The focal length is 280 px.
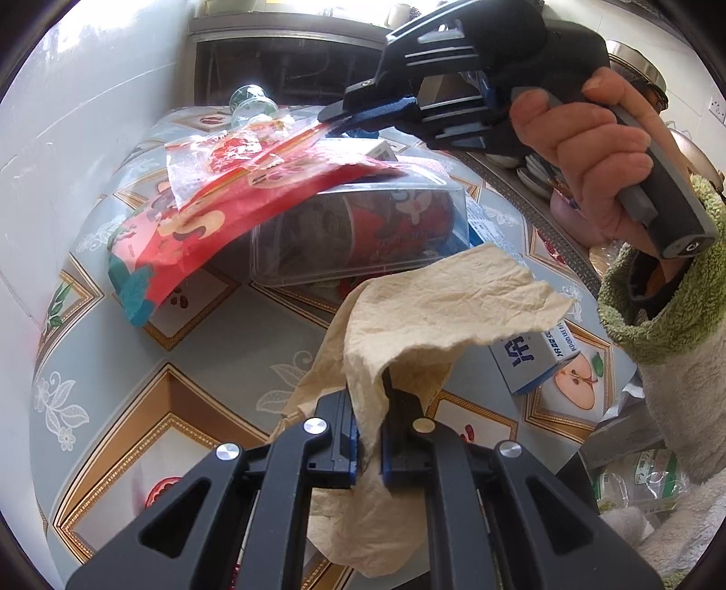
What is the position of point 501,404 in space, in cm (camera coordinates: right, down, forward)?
(9.2, 6.6, 16.1)

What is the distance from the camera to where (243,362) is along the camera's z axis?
13.9 centimetres

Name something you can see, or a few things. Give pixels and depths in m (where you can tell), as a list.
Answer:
- clear plastic box (359, 232)
- crumpled tan paper (431, 313): 0.103 m

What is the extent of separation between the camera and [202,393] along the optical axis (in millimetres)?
119

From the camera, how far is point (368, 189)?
0.516 ft

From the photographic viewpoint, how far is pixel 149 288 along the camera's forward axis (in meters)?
0.100

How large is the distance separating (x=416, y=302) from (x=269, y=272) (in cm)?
8.8

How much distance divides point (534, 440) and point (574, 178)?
0.535 feet

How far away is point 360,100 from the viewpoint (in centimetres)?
13.6

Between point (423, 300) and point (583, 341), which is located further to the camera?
point (583, 341)

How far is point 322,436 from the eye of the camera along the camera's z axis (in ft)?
0.244

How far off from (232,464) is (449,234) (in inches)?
7.74

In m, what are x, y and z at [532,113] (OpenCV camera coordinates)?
(0.083, -0.094, 0.094)

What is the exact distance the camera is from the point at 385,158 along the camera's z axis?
24.5cm

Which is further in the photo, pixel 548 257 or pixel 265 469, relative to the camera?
pixel 548 257

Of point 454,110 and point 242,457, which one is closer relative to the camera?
point 242,457

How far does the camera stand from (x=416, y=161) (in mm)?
301

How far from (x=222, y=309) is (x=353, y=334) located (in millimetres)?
98
